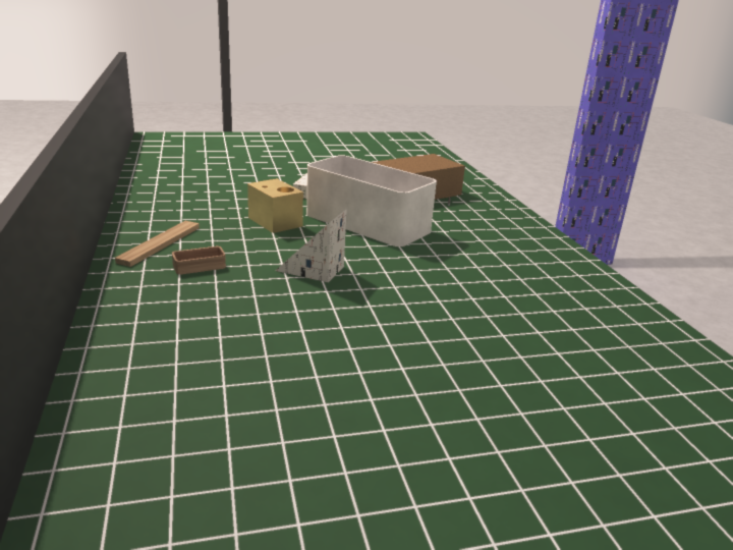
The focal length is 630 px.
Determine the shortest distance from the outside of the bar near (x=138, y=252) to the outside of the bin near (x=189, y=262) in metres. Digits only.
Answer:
0.06
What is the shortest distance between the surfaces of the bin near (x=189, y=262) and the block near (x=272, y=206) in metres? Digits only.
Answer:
0.16
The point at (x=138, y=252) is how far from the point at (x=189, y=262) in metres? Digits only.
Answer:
0.12
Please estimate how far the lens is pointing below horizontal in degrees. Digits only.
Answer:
26
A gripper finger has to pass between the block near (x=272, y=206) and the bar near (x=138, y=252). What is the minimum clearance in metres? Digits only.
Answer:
0.11
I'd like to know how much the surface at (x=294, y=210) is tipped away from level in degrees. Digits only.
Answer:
90
